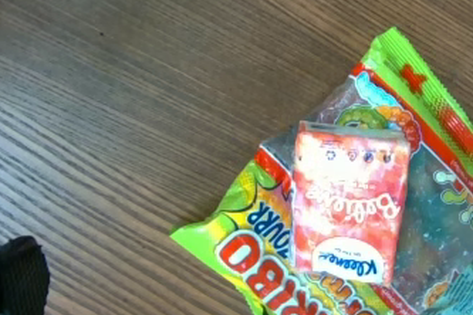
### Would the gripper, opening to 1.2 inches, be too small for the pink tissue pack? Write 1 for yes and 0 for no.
1

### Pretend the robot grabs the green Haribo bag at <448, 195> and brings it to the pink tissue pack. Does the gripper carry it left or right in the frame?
Left.

